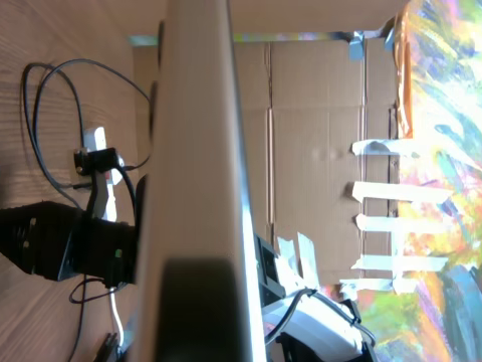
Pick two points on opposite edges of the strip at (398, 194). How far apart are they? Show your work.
True span ≈ 33.3 cm
Edges: (352, 191), (448, 198)
Span in the image = sqrt((448 - 352)^2 + (198 - 191)^2) = 96 px
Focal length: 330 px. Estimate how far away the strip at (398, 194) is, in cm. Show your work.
Distance = focal length * true span / span in the image = 330 * 33.3 / 96 = 114.5 cm
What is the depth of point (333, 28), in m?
0.958
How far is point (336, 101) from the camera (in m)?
1.063
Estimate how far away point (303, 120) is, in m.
1.071
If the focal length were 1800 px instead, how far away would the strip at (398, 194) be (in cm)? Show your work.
Distance = focal length * true span / span in the image = 1800 * 33.3 / 96 = 624.4 cm
